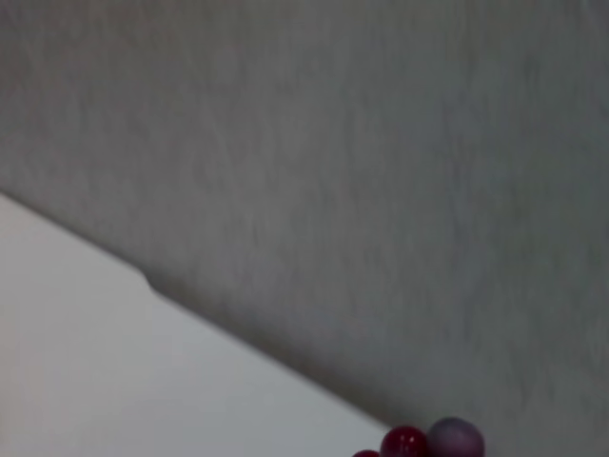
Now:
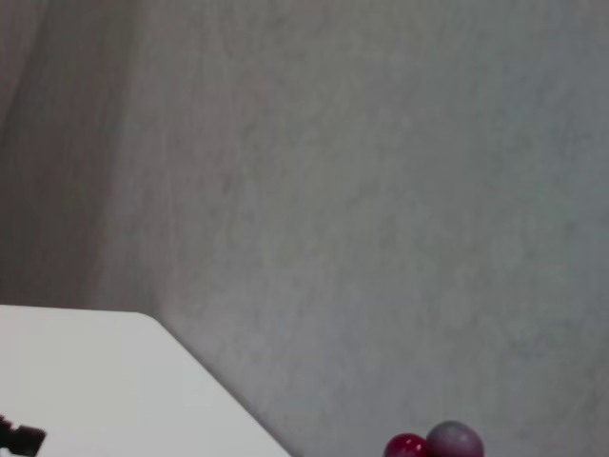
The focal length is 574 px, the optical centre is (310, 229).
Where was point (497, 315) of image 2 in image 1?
[262, 64]
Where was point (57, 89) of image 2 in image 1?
out of view
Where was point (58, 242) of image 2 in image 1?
out of view
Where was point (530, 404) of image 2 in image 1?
[302, 141]
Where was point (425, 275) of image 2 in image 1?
[193, 41]
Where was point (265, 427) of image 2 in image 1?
[79, 238]
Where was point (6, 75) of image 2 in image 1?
out of view
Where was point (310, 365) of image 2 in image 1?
[106, 165]
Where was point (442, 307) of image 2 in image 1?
[214, 70]
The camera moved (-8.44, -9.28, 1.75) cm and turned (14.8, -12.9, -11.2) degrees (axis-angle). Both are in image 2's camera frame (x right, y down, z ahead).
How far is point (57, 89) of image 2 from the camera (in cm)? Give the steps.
In image 1: out of view, so can't triangulate
Estimated depth ≈ 129.2 cm
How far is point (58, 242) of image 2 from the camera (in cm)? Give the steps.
In image 1: out of view, so can't triangulate
Estimated depth ≈ 119.6 cm
